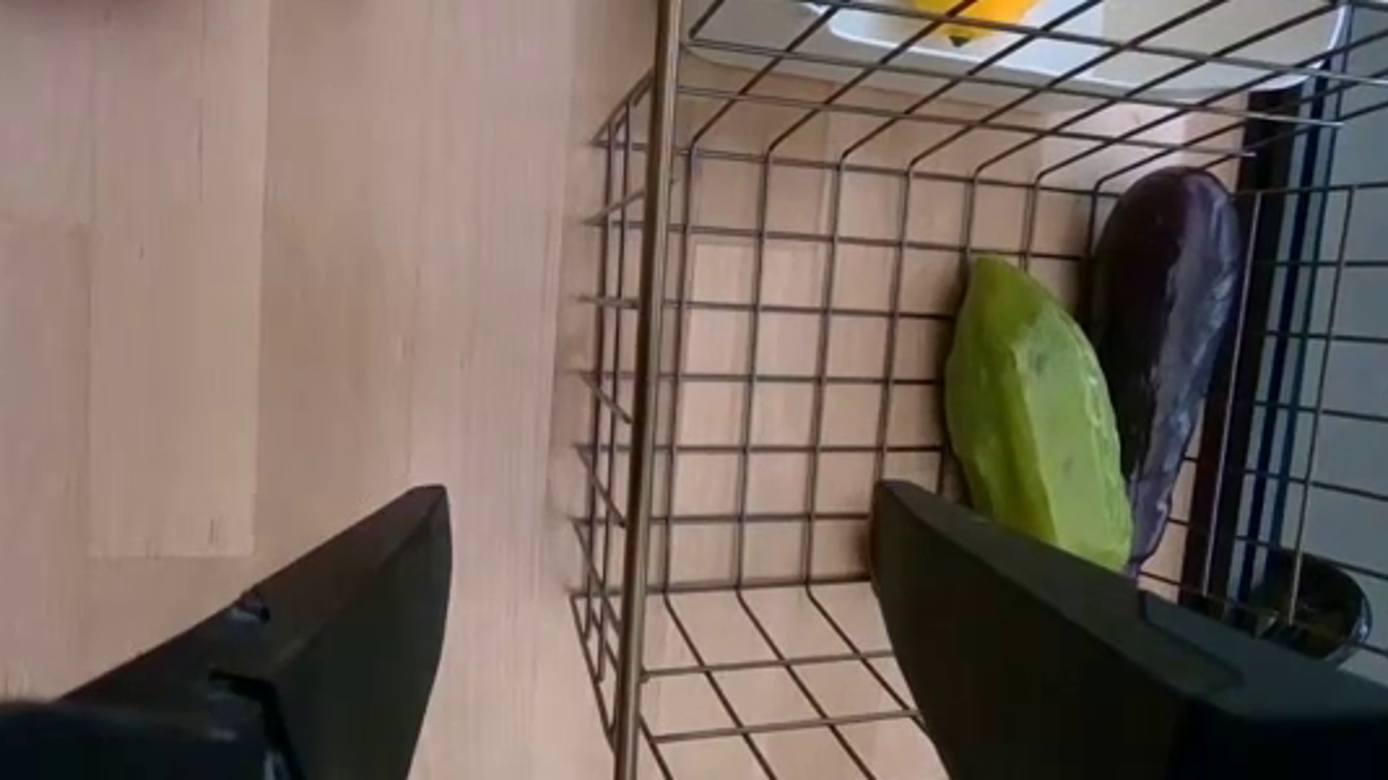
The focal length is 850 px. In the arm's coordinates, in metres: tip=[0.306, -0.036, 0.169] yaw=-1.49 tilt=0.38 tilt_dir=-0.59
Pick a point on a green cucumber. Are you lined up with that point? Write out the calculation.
Green cucumber: pixel (1041, 419)
Spot straight below the gripper: (486, 399)
Gap right in the picture ~ 0.184 m
Gap up in the picture ~ -0.008 m
Picture right, in the arm's axes = (cos(yaw), sin(yaw)) = (cos(-1.49), sin(-1.49)) = (0.081, -0.997)
Picture up, in the arm's axes = (-sin(yaw), cos(yaw)) = (0.997, 0.081)
Move = gap right * picture right + gap up * picture up = 0.184 * (0.081, -0.997) + (-0.008) * (0.997, 0.081) = (0.007, -0.184) m
Target = tip + move = (0.306, -0.036) + (0.007, -0.184) = (0.313, -0.220) m
Distance to move = sqrt(0.007**2 + (-0.184)**2) = 0.184 m
Lined up (within 0.02 m)? 0.184 >= 0.02, so no
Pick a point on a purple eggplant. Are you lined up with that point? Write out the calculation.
Purple eggplant: pixel (1160, 326)
Spot straight below the gripper: (486, 399)
Gap right in the picture ~ 0.242 m
Gap up in the picture ~ 0.025 m
Picture right, in the arm's axes = (cos(yaw), sin(yaw)) = (cos(-1.49), sin(-1.49)) = (0.081, -0.997)
Picture up, in the arm's axes = (-sin(yaw), cos(yaw)) = (0.997, 0.081)
Move = gap right * picture right + gap up * picture up = 0.242 * (0.081, -0.997) + 0.025 * (0.997, 0.081) = (0.045, -0.239) m
Target = tip + move = (0.306, -0.036) + (0.045, -0.239) = (0.351, -0.275) m
Distance to move = sqrt(0.045**2 + (-0.239)**2) = 0.243 m
Lined up (within 0.02 m)? 0.243 >= 0.02, so no
